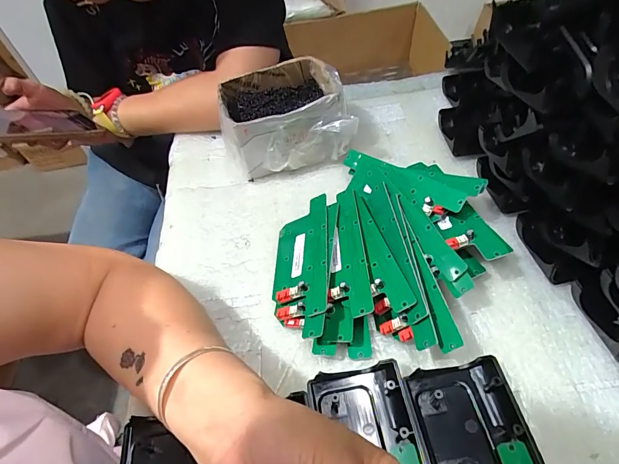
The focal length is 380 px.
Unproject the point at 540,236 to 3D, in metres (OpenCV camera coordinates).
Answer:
(0.211, 0.004, 0.343)

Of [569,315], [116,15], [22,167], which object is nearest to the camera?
[569,315]

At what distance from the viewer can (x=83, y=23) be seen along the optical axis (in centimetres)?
53.9

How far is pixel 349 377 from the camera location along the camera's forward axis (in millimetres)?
287

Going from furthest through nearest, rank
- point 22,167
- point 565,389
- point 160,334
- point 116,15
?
point 22,167 → point 116,15 → point 565,389 → point 160,334

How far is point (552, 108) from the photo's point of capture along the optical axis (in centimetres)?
28.9

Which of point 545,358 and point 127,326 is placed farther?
point 545,358

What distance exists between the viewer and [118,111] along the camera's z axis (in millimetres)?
496

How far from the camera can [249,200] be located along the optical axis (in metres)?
0.41

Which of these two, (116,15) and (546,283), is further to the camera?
(116,15)

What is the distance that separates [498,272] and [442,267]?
0.07m

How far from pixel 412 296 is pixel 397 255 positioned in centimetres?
3.9

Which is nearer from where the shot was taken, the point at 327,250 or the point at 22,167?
the point at 327,250

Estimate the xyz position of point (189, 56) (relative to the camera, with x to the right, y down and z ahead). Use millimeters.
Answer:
(-184, -268, 574)

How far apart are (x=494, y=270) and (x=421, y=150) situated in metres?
0.17

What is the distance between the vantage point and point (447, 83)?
492 millimetres

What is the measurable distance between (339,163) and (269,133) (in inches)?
3.58

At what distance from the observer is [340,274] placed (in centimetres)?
31.9

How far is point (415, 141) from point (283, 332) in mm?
275

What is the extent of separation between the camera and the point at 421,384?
28.2cm

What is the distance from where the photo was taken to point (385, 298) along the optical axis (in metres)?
0.30

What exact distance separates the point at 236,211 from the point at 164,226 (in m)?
0.08

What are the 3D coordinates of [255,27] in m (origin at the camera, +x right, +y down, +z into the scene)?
(-0.084, -0.320, 0.591)
